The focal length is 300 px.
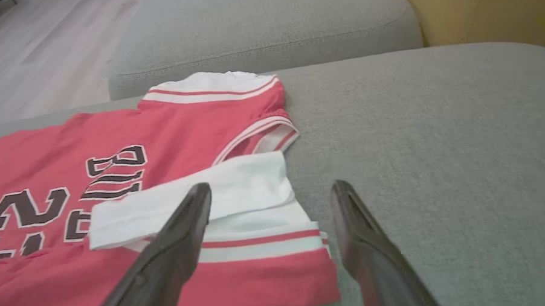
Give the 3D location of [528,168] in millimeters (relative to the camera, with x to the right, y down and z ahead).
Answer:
(184, 11, 212)

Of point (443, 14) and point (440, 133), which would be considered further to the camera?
point (443, 14)

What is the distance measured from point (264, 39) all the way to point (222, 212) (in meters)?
0.365

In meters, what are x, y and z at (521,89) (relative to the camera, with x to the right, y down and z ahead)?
(0.229, -0.059, 0.274)

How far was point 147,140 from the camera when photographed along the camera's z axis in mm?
278

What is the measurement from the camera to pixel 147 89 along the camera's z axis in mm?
498

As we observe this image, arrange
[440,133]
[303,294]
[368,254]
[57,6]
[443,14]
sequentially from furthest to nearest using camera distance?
[57,6] → [443,14] → [440,133] → [303,294] → [368,254]

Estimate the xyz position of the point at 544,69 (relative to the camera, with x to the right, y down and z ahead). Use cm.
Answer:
(27.2, -8.4, 29.8)

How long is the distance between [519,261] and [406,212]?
0.067 metres

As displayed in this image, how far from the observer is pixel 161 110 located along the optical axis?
309 mm

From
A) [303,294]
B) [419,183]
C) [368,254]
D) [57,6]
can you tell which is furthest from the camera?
[57,6]

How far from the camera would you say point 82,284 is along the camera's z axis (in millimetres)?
183

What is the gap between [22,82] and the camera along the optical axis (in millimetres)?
1327

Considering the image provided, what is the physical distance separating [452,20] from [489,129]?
298 millimetres

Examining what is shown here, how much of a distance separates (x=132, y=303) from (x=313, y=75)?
0.319 meters

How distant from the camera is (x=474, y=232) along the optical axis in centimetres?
18.5

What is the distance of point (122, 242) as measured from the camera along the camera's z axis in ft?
0.587

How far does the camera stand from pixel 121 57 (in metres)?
0.522

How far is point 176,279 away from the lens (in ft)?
0.240

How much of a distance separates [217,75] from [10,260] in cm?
25.3

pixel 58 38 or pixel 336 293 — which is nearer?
pixel 336 293

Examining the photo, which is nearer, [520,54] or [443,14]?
[520,54]

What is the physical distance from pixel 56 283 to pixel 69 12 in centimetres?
226.0
